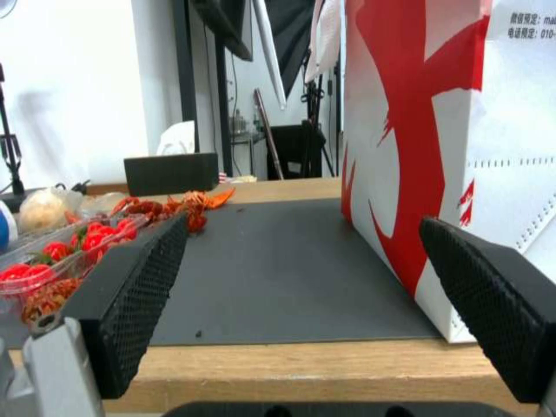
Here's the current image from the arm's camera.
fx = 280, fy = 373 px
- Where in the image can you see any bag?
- x=416, y=116
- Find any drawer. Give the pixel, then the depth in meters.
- not visible
